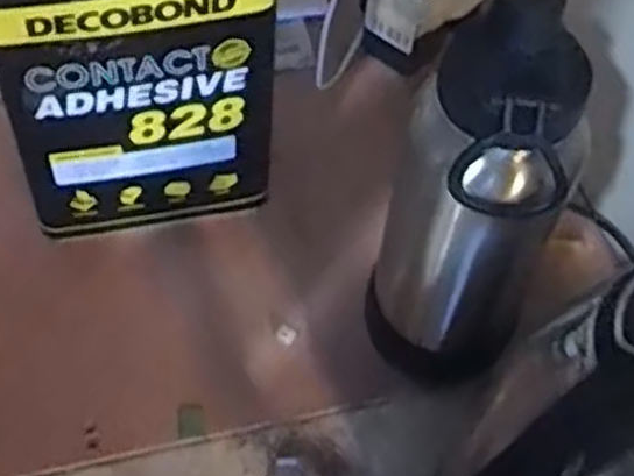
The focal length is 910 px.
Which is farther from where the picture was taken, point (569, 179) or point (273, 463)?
point (273, 463)

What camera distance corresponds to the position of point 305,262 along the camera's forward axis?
61.9 cm

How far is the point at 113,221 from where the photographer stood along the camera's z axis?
618mm

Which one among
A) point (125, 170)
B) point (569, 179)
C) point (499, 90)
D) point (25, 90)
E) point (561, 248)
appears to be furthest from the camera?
point (561, 248)

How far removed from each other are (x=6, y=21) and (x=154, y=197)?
175 millimetres

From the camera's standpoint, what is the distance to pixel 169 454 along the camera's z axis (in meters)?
0.534

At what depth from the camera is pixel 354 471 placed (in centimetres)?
53.3

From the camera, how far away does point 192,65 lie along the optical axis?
0.515m

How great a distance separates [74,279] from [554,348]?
1.099 ft

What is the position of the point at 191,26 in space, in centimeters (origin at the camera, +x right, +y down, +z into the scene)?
(-6.9, -11.7, 49.1)

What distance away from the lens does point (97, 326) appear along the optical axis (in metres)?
0.584

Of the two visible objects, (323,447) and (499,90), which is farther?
(323,447)

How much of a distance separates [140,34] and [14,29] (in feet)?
0.217

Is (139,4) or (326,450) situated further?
(326,450)

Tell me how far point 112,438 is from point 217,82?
0.221m

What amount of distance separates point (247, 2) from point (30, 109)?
13.9cm

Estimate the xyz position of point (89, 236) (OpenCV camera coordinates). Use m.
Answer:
(-0.156, -0.001, 0.615)

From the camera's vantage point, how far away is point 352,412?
1.827 ft

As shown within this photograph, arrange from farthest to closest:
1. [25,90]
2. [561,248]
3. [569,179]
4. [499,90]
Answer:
[561,248], [25,90], [569,179], [499,90]

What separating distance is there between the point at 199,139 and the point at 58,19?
0.430 feet

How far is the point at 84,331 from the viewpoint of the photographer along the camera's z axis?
582 mm

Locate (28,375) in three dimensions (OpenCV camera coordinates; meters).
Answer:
(-0.180, 0.086, 0.563)

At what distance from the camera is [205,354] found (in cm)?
57.4
